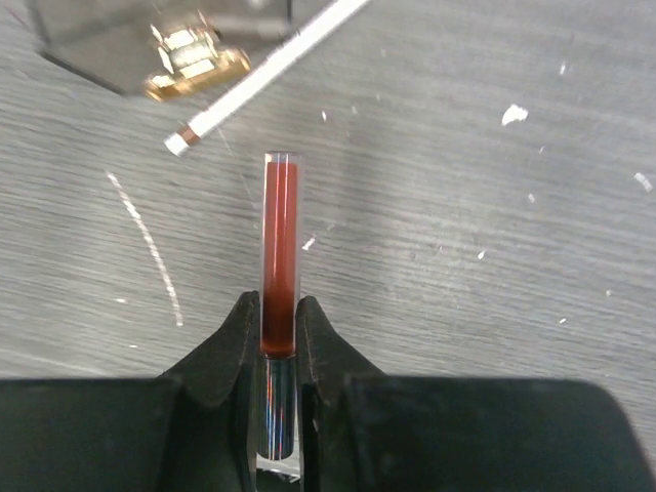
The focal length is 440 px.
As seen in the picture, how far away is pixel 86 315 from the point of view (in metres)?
0.202

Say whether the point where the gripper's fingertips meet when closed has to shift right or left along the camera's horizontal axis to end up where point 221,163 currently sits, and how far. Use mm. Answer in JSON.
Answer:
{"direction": "left", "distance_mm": 31}

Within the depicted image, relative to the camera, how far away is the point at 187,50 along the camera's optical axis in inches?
5.88

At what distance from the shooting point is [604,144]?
0.205m

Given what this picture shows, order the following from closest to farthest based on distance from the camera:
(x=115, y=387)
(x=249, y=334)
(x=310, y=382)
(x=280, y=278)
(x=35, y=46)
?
1. (x=115, y=387)
2. (x=310, y=382)
3. (x=249, y=334)
4. (x=280, y=278)
5. (x=35, y=46)

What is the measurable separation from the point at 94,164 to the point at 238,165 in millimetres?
67

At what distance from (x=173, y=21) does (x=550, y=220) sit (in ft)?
0.576

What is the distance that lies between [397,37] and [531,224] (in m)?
0.102

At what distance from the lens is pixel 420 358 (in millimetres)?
212

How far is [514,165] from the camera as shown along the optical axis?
8.04 inches

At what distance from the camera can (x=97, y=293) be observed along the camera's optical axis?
0.660ft

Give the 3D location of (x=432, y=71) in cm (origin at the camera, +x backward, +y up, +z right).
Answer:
(-19.7, 7.6, 4.5)

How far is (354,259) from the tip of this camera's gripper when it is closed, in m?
0.065

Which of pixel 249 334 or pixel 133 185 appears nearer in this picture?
pixel 249 334

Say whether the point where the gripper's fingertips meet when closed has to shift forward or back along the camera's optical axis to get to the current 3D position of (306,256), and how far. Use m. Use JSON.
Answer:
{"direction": "forward", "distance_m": 0.056}

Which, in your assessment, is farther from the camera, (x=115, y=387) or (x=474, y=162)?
(x=474, y=162)

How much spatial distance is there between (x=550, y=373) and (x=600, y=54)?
14.3 centimetres

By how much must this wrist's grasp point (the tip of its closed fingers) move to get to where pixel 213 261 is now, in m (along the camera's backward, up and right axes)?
(-0.054, 0.013, -0.036)

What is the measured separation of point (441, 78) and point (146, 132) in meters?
0.133

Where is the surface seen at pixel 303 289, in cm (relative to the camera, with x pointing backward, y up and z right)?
(-20.6, -2.0, -1.2)

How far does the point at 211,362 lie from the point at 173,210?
128 mm

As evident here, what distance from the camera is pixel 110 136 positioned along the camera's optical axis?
19.3 centimetres

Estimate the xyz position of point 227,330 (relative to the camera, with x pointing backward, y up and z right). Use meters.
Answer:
(-0.107, -0.021, -0.025)

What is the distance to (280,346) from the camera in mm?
134

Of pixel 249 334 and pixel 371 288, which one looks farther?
pixel 371 288

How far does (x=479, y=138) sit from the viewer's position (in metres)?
0.202

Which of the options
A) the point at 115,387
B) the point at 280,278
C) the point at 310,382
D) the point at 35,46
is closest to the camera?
the point at 115,387
